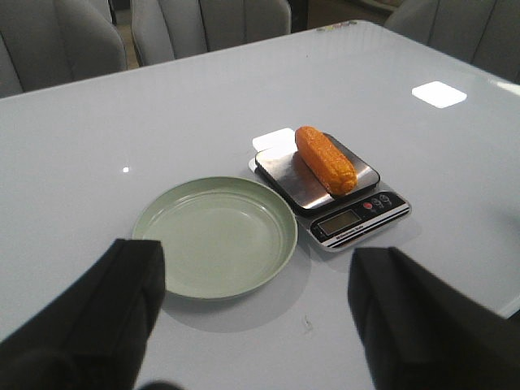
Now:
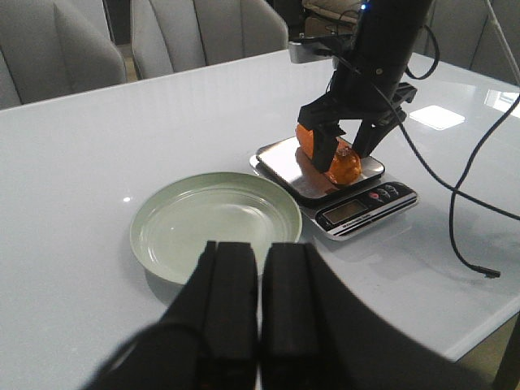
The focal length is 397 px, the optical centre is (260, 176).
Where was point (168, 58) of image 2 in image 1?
[169, 39]
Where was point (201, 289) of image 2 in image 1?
on the gripper
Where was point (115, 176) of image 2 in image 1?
[117, 175]
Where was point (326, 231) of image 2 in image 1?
[320, 242]
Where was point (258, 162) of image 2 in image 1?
[257, 166]
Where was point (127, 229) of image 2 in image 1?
[128, 233]
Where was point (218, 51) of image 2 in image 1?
[219, 31]
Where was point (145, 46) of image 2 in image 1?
[145, 28]
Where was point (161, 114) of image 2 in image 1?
[161, 106]
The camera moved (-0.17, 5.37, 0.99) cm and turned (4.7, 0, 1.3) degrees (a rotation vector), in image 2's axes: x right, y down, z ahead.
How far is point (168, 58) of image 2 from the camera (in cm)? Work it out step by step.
Match in image 1: (169, 39)
Lens distortion: small
Corrected for the turn = (169, 39) rotated by (-4.7, 0, -1.3) degrees = (169, 77)
Parallax in y = 77 - 58 = 19 px
Pixels from centre = 77 - 176 = -99 px
Depth = (focal length × move down - pixels from centre × move ahead) / parallax = (397 × 5.37 - (-99) × 0.99) / 19 = (2131.89 - (-98.01)) / 19 = 2229.9 / 19 = 117.4 cm
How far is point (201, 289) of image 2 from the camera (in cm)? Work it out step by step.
Match in image 1: it moves with the camera, so can't triangulate
Depth ≈ 8.7 cm
